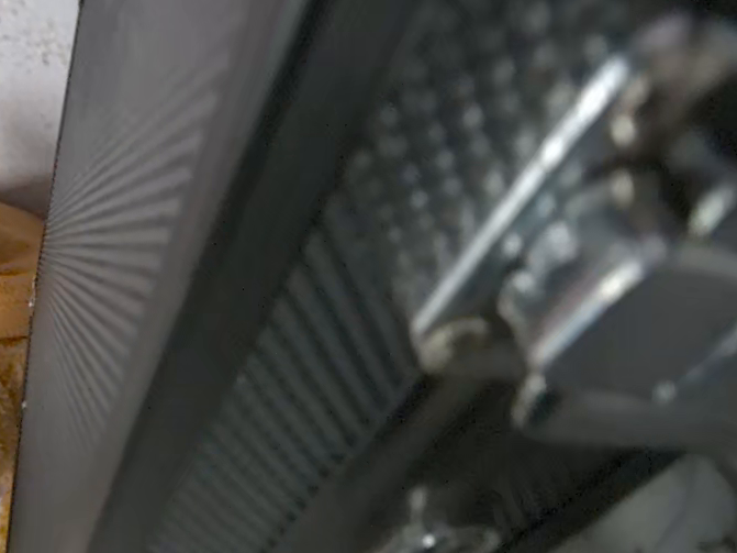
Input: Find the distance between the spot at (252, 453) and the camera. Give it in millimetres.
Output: 67mm
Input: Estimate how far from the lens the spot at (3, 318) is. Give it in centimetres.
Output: 33.3cm
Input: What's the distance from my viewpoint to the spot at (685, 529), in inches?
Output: 3.4in
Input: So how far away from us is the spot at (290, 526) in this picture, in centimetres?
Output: 7.8cm
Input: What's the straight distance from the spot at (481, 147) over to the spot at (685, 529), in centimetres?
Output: 6.0cm
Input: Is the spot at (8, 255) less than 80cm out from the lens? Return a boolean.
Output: true
